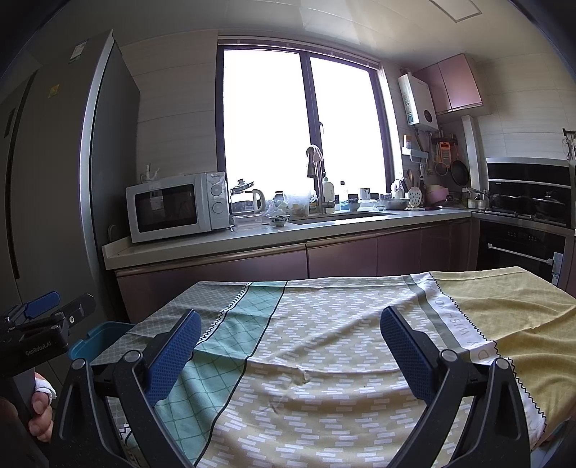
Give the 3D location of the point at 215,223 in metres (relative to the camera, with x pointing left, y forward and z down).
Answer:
(0.312, 0.894, -0.112)

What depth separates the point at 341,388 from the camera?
202mm

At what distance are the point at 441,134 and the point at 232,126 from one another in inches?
76.23

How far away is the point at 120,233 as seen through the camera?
74.4cm

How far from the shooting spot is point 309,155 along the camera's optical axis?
44.33 inches

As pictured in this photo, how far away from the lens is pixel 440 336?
25.1 cm

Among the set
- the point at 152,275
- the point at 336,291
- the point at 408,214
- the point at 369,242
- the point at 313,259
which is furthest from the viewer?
the point at 408,214

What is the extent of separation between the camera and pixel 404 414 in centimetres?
14.9

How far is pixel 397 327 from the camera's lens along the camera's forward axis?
88 millimetres

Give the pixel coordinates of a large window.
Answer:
[306, 126]

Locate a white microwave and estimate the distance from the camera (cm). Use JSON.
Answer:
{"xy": [176, 205], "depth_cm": 81.8}

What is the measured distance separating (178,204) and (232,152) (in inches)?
26.45

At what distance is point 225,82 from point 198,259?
1.299m

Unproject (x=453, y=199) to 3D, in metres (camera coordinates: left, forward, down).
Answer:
(-1.448, 1.524, -0.444)

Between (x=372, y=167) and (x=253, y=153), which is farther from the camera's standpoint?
(x=372, y=167)

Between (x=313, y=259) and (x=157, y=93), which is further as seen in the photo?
(x=157, y=93)

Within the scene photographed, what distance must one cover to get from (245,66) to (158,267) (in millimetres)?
1509

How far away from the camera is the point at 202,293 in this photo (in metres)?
0.489

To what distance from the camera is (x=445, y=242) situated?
3.783 feet

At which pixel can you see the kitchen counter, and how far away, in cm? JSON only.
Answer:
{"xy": [252, 238], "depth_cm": 75.0}
